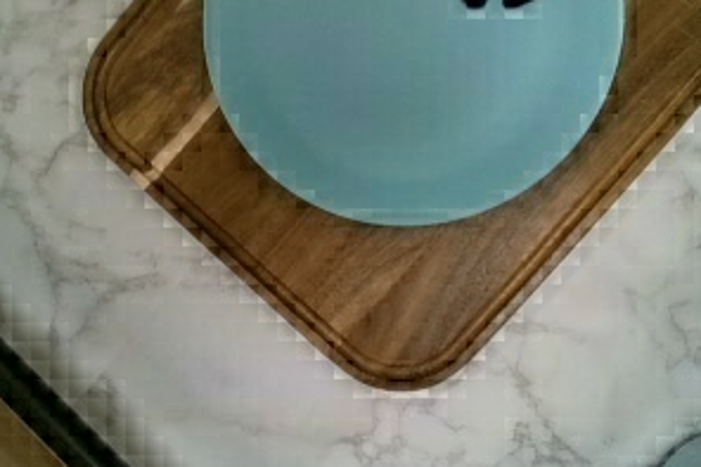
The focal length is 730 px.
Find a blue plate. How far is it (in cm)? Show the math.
Location: (408, 103)
Opposite edges: (204, 24), (590, 119)
Size in pixels = sqrt((590 - 204)**2 + (119 - 24)**2) = 398 px
True size ~ 24.4 cm
Depth = focal length * true size / size in pixels = 730 * 24.4 / 398 = 44.8 cm
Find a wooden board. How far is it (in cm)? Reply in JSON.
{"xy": [396, 295], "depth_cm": 45.9}
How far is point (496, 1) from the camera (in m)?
0.454
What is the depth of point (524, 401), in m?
0.457
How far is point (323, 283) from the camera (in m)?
0.466
